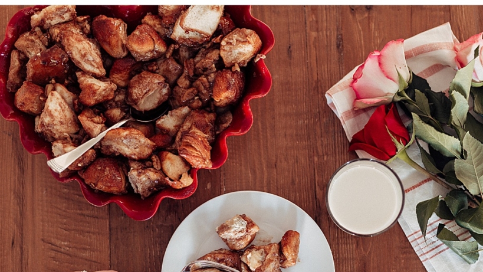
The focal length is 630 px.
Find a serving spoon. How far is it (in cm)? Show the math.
Position in the image: (86, 146)
Edges: (50, 167), (168, 102)
Span in the image = √((168 − 50)² + (167 − 102)²) = 135 px
Actual span ≈ 14.7 cm
Depth = focal length × actual span / span in the image = 630 × 14.7 / 135 = 68.6 cm
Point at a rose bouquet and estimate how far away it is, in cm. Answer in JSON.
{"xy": [477, 150], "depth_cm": 72.3}
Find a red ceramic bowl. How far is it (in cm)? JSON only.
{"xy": [132, 20], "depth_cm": 72.0}
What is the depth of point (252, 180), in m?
0.803
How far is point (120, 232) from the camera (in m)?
0.797
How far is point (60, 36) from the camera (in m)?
0.690
